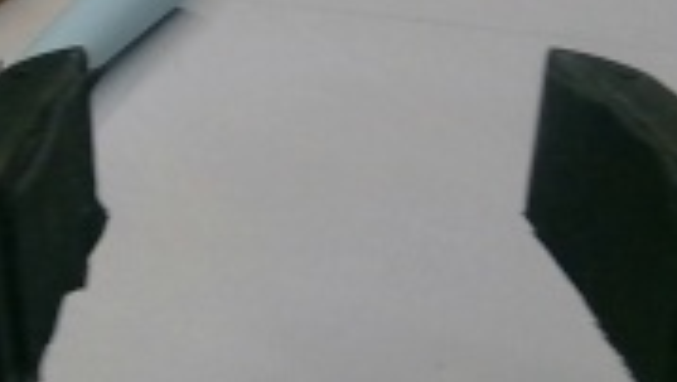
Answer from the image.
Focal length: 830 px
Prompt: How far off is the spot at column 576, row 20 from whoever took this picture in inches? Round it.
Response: 12 inches.

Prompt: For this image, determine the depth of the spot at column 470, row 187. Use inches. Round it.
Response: 9 inches.

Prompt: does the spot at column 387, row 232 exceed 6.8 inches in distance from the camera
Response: Yes.

